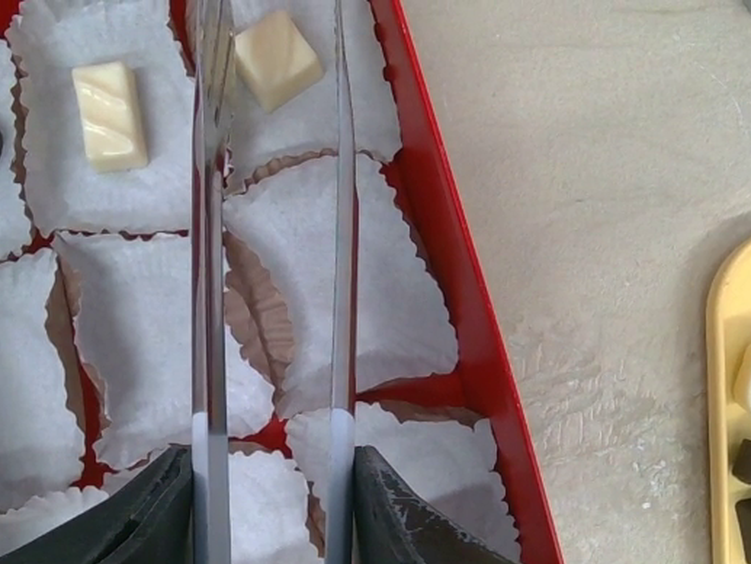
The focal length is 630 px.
Question: Moving the red box at (469, 289) toward the white bar: is that a move to the left or to the right in this view?
A) left
B) right
Answer: A

Question: Measured from the white square, is the red box at (469, 289) up or down in the camera frame?
A) up
B) down
Answer: B

Question: Horizontal direction for moving the white bar to the white square? (left/right)
A) right
B) left
Answer: A

Question: Based on the photo, is the white bar narrow enough to grip with fingers that open to 0.8 cm?
A) Yes
B) No
Answer: B

